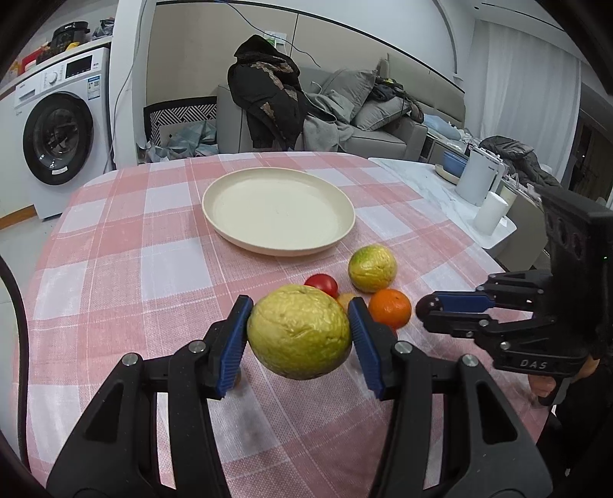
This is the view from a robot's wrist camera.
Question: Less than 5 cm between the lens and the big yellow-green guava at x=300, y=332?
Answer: No

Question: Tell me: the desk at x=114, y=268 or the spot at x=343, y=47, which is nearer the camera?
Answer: Should be the desk at x=114, y=268.

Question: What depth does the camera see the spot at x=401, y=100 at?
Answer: Roughly 127.6 cm from the viewpoint.

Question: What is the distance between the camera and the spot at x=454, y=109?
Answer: 226.0 cm or so.

